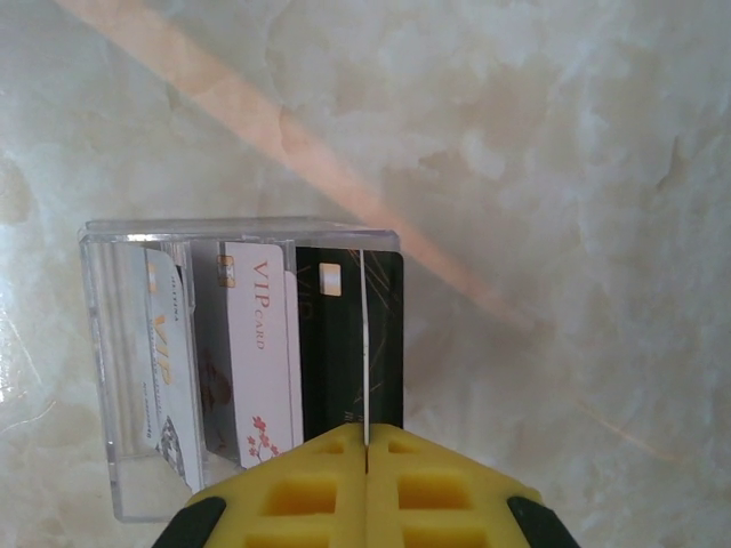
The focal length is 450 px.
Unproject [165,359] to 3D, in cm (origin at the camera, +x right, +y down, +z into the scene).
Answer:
(-7.3, 2.9, 16.3)

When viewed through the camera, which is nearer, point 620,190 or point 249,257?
point 249,257

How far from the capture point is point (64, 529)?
20.1 centimetres

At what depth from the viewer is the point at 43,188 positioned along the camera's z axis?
17.6 cm

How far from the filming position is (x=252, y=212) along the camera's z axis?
0.193 meters

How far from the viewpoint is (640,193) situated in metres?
0.228

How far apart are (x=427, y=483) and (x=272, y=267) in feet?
0.300

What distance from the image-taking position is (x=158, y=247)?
0.154 m

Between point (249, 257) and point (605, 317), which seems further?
point (605, 317)

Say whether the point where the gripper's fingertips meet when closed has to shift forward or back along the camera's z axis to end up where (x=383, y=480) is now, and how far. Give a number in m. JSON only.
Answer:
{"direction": "back", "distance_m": 0.025}

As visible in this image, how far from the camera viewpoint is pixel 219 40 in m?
0.180

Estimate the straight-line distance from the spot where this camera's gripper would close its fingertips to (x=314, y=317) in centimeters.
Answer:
6.5

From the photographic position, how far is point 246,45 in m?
0.182

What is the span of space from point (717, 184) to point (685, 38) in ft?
0.250

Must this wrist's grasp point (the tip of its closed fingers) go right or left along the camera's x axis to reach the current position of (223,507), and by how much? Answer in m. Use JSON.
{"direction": "left", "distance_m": 0.020}

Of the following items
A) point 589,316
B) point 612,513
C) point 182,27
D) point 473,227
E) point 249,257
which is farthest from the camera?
point 612,513

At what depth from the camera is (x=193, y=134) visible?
0.602 ft

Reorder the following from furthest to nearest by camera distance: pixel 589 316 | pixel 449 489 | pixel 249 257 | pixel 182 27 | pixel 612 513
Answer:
pixel 612 513
pixel 589 316
pixel 182 27
pixel 249 257
pixel 449 489

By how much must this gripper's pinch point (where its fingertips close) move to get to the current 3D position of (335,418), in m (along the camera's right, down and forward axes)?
(-0.011, 0.013, 0.063)

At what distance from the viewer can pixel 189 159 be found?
18.5cm

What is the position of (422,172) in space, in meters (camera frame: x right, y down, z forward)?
(0.026, -0.048, 0.204)

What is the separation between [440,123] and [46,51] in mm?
159

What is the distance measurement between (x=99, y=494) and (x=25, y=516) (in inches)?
1.22

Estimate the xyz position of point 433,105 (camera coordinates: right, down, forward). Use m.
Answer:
(0.030, -0.077, 0.200)

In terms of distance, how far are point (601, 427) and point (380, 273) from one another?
185 mm

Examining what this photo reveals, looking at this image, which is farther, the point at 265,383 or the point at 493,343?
the point at 493,343

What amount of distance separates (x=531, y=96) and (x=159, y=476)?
24.7 cm
